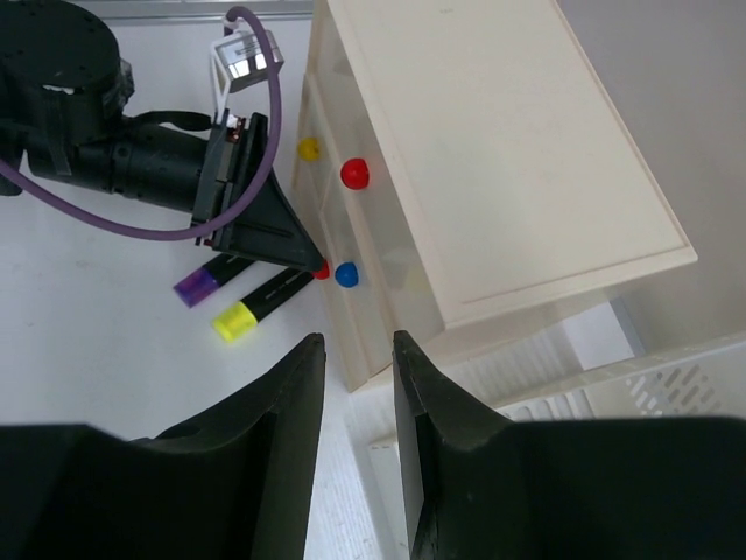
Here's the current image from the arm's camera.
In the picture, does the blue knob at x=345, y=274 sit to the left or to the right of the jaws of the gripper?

Left.

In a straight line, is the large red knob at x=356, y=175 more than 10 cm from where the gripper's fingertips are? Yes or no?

Yes.

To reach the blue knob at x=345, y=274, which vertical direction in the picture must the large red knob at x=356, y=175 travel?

Down.

